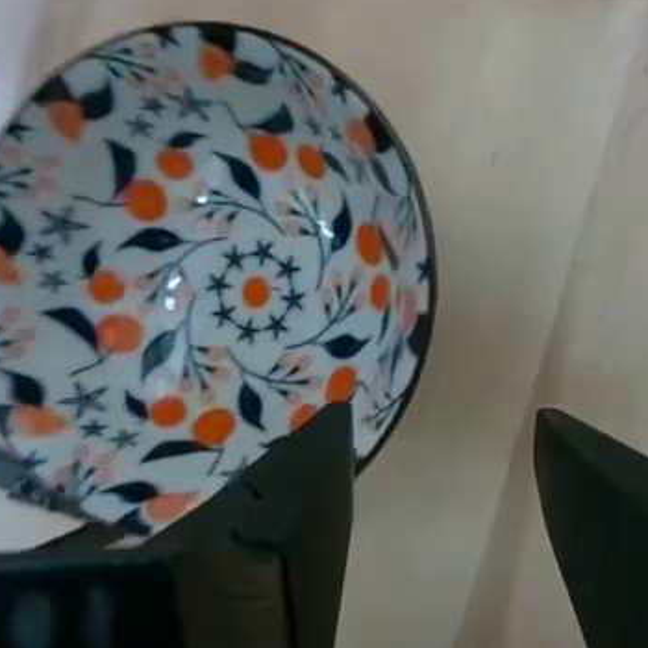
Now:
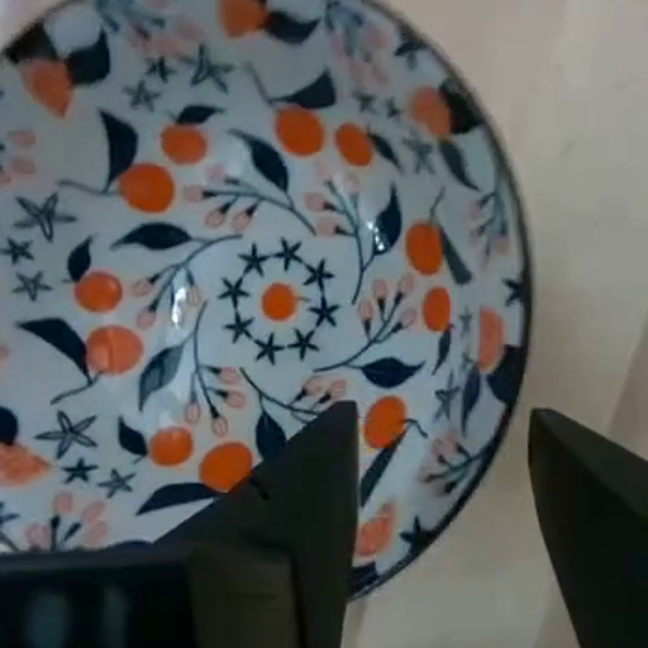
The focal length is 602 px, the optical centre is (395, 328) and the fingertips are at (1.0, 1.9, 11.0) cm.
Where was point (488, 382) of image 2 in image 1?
[408, 342]
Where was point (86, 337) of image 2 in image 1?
[97, 323]
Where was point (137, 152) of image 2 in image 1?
[137, 171]
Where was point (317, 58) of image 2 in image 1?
[276, 95]
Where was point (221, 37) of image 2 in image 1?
[201, 80]
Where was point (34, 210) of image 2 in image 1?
[55, 220]
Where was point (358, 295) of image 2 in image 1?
[320, 284]
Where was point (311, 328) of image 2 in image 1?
[283, 313]
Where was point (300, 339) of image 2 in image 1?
[274, 322]
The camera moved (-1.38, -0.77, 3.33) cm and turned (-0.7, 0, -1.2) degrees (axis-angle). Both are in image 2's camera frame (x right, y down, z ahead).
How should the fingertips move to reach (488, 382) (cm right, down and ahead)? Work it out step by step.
Match in image 1: (408, 342)
Lens distortion: small
Corrected for the turn = (408, 342) rotated by (0.7, 0, 1.2) degrees = (408, 335)
Parallax in x = 408 - 488 = -80 px
Pixels from centre = 408 - 395 = 13 px
Depth = (focal length * move right - pixels from centre * move ahead) / parallax = (602 * (-1.38) - 13 * 3.33) / (-80) = (-830.76 - 43.29) / (-80) = -874.05 / (-80) = 10.9 cm
Right of the camera = (x - centre x) * depth / focal length = (488 - 395) * 10.9 / 602 = 1.7 cm
Down from the camera = (y - centre y) * depth / focal length = (382 - 328) * 10.9 / 602 = 1.0 cm
From the fingertips = (right, down, depth) - fingertips = (1.7, 1.0, 10.9) - (1.0, 1.9, 11.0) = (0.7, -0.9, -0.1) cm
Would the fingertips close on that exact spot? yes
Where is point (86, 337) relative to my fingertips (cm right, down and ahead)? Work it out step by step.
Match in image 1: (97, 323)
Lens distortion: small
Corrected for the turn = (97, 323) rotated by (0.7, 0, 1.2) degrees = (97, 309)
Parallax in y = 309 - 337 = -28 px
Pixels from centre = 309 - 328 = -19 px
Depth = (focal length * move down - pixels from centre * move ahead) / parallax = (602 * (-0.77) - (-19) * 3.33) / (-28) = (-463.54 - (-63.27)) / (-28) = -400.27 / (-28) = 14.3 cm
Right of the camera = (x - centre x) * depth / focal length = (86 - 395) * 14.3 / 602 = -7.3 cm
Down from the camera = (y - centre y) * depth / focal length = (337 - 328) * 14.3 / 602 = 0.2 cm
From the fingertips = (right, down, depth) - fingertips = (-7.3, 0.2, 14.3) - (1.0, 1.9, 11.0) = (-8.3, -1.7, 3.3) cm
Would the fingertips close on that exact spot? no
